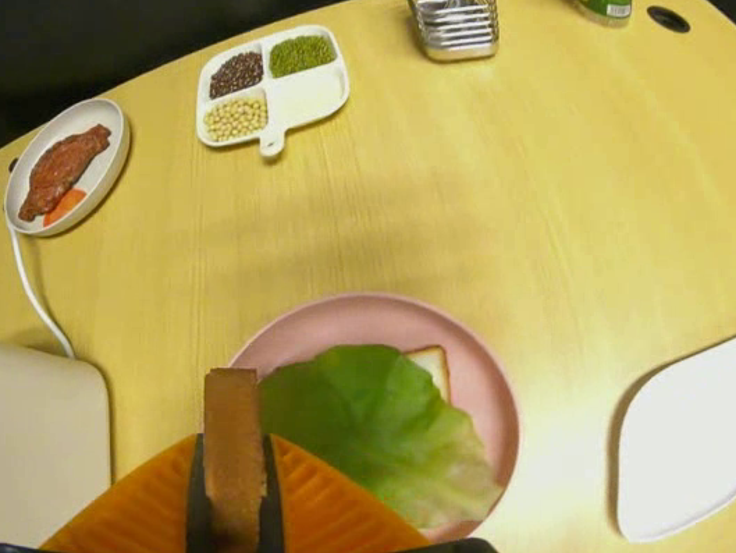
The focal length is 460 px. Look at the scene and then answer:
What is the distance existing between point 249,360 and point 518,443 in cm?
18.6

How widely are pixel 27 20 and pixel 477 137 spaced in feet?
1.815

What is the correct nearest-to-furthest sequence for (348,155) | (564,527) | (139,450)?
(564,527) → (139,450) → (348,155)

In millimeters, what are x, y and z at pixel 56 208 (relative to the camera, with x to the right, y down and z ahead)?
(-349, -90, 424)

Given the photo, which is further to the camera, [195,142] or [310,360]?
[195,142]

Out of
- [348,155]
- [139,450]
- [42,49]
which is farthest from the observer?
[42,49]

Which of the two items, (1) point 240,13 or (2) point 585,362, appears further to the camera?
(1) point 240,13

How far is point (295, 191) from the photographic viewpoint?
369mm

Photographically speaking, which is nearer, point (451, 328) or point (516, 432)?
point (516, 432)

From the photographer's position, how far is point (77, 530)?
7.3cm

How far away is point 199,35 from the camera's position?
0.493 meters

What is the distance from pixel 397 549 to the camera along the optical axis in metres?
0.084

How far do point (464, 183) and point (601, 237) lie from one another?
115 mm

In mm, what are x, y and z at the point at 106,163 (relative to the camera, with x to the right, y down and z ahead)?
(-289, -149, 438)

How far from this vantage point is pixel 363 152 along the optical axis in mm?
369

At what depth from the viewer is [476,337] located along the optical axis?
0.271 meters

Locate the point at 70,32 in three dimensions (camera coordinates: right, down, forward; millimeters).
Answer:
(-357, -368, 412)

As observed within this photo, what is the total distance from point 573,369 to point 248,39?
1.726 feet

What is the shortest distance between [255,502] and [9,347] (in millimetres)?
240

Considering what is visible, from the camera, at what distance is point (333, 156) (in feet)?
1.227

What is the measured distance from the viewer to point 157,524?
8.3cm

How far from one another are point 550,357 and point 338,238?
0.182 meters

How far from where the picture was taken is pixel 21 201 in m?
0.441
